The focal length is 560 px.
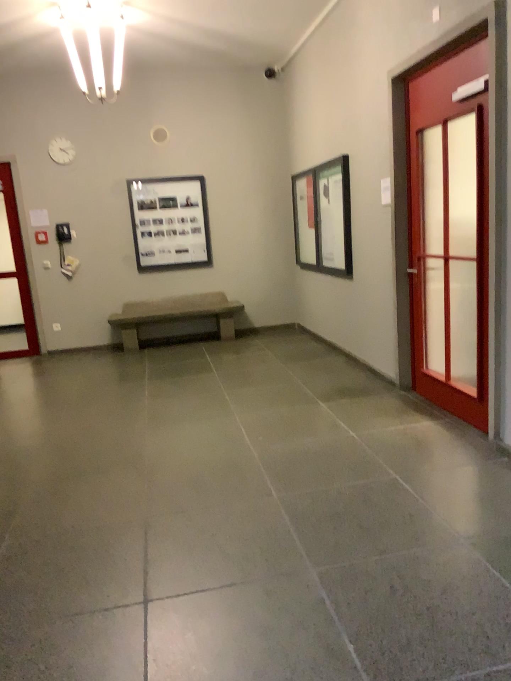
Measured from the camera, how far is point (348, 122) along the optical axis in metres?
4.99

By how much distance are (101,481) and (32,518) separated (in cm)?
45

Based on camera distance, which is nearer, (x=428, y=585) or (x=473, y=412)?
(x=428, y=585)

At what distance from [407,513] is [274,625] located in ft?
3.08

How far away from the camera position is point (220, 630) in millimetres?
2016

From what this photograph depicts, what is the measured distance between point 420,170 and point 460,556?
2926 millimetres

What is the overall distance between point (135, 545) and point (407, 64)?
3.48 meters

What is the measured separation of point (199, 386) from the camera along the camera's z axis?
4.99 metres

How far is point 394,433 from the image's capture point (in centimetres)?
361

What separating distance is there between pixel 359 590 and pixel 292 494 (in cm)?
82

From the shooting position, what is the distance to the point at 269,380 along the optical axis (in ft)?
16.4

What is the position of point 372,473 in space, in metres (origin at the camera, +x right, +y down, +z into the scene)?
(0.65, 0.77, 3.09)

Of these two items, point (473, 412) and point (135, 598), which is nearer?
point (135, 598)

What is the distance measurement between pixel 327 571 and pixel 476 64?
277cm

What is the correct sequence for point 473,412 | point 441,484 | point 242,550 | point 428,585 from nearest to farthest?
point 428,585, point 242,550, point 441,484, point 473,412

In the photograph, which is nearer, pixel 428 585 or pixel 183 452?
pixel 428 585

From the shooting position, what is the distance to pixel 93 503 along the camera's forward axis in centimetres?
303

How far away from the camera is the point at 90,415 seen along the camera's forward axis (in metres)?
4.44

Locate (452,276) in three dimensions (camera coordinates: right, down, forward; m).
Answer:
(1.34, -0.38, 3.82)

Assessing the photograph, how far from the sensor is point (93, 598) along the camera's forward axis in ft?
7.38

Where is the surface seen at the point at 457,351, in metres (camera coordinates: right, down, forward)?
(1.39, 0.12, 3.85)

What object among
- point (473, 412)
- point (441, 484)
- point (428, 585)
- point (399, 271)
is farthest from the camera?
point (399, 271)

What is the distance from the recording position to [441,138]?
3834 millimetres
